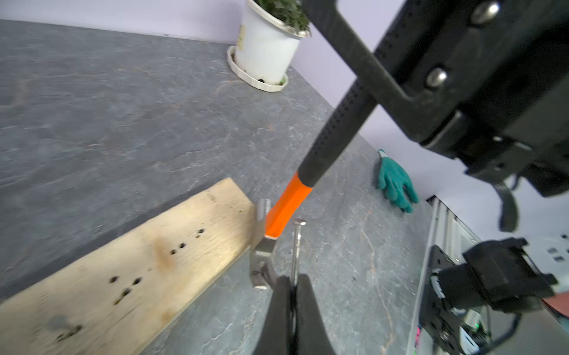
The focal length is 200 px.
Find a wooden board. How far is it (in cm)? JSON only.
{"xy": [74, 314], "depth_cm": 13.7}
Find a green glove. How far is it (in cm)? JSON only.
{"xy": [394, 181], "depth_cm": 49.8}
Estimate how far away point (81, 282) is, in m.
0.147
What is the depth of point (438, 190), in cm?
60.8
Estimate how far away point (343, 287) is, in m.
0.289
